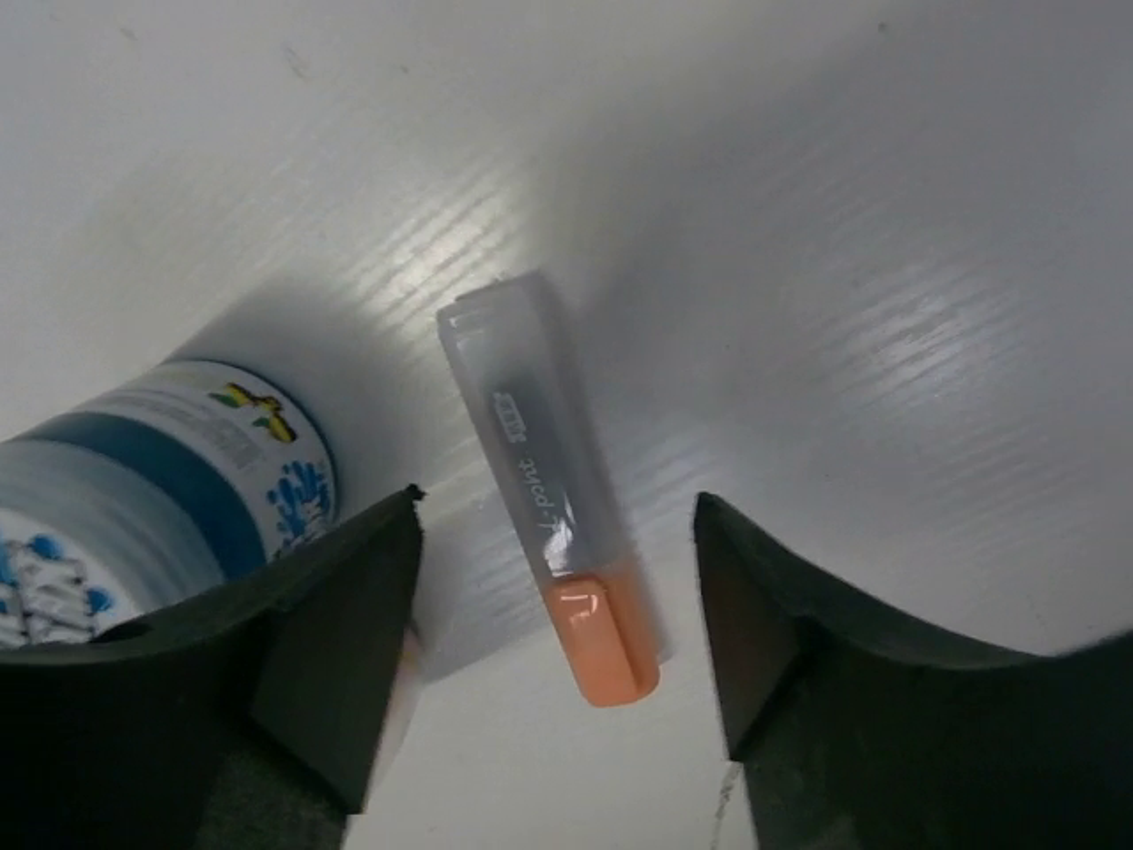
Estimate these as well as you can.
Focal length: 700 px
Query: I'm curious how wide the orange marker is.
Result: 27 millimeters
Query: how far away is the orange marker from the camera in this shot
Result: 175 millimeters
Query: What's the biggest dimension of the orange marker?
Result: 116 millimeters
